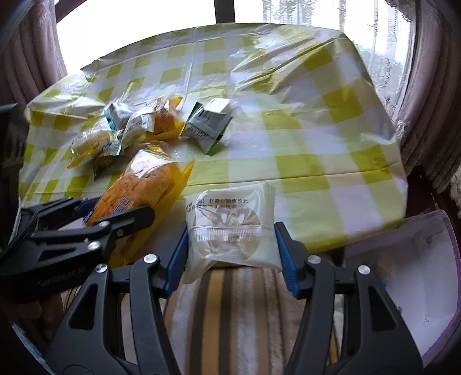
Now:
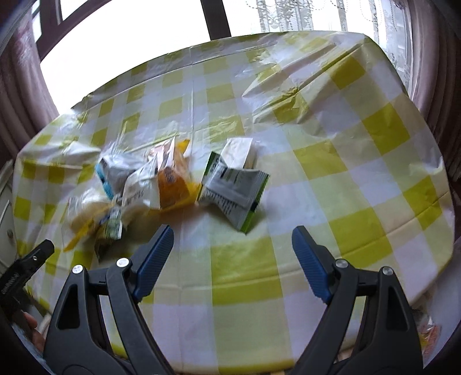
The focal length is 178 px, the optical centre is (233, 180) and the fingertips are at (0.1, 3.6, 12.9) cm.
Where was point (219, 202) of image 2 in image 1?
[195, 132]
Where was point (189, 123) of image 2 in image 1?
[184, 87]
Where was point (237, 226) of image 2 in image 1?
[205, 150]
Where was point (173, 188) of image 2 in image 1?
[164, 122]
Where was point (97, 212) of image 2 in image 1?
[102, 138]
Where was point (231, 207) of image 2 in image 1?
[202, 136]
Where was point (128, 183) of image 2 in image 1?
[132, 117]
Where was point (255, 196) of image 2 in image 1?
[221, 131]
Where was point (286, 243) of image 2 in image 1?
[239, 164]
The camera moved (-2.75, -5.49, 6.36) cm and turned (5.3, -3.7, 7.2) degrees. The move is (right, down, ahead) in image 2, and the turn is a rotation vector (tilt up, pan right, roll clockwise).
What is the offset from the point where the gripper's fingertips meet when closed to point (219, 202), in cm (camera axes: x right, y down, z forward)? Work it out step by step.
Match in image 1: (195, 132)
Lens distortion: small
Corrected for the turn = (195, 132) rotated by (-5.3, 3.7, -7.2) degrees = (203, 154)
Disparity in y = 154 - 202 = -48 px
Pixels from centre = 154 - 180 = -26 px
Depth = (focal length * move down - pixels from centre * move ahead) / disparity = (178 * (-5.49) - (-26) * 6.36) / (-48) = (-977.22 - (-165.36)) / (-48) = -811.86 / (-48) = 16.9 cm
Right of the camera = (x - centre x) * depth / focal length = (219 - 233) * 16.9 / 178 = -1.3 cm
Down from the camera = (y - centre y) * depth / focal length = (202 - 180) * 16.9 / 178 = 2.1 cm
From the fingertips = (right, down, depth) - fingertips = (-1.3, 2.1, 16.9) - (0.1, 3.6, 12.9) = (-1.4, -1.5, 4.0) cm
Between the fingers? no
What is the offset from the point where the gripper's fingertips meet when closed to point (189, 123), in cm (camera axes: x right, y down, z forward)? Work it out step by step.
Match in image 1: (184, 87)
Lens distortion: too large to triangulate
Depth: about 31.0 cm
Right of the camera: about -8.1 cm
Down from the camera: about -10.5 cm
From the fingertips = (right, down, depth) - fingertips = (-8.1, -10.5, 31.0) - (0.1, 3.6, 12.9) = (-8.2, -14.1, 18.1) cm
Between the fingers? no
